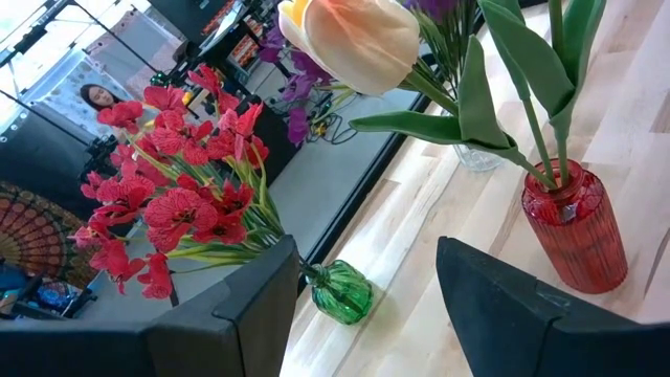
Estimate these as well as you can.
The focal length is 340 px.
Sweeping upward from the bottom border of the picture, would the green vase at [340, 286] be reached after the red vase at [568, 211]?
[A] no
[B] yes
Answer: A
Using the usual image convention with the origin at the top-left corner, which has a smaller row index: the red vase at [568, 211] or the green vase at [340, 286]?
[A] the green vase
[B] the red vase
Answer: B
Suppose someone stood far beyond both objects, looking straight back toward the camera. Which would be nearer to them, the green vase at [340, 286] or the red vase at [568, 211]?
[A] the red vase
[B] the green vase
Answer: B
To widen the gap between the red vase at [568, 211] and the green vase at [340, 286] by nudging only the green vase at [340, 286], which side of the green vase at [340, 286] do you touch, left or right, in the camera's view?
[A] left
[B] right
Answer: B
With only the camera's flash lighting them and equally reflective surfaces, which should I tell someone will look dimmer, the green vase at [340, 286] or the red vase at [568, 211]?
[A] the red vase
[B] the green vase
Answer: B
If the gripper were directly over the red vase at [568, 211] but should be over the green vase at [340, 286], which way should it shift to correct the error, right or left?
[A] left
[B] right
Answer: A
